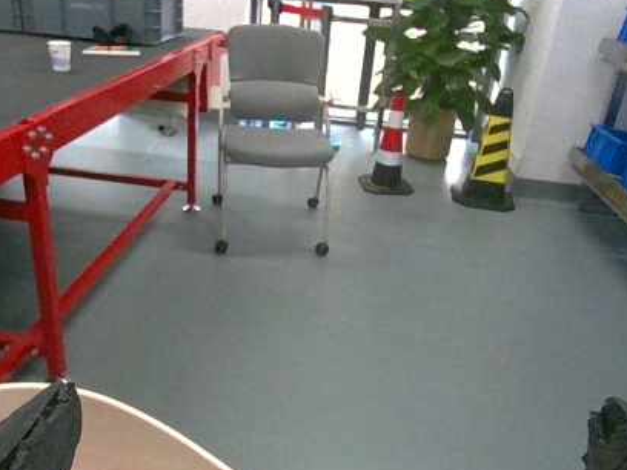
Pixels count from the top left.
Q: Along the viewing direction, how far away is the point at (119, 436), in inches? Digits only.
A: 11.2
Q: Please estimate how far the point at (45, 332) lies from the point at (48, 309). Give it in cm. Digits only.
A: 8.2
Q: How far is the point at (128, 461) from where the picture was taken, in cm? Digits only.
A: 28.6
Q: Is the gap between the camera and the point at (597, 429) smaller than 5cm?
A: no
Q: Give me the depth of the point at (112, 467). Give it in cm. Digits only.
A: 28.7
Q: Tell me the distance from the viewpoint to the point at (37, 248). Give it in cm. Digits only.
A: 153.5
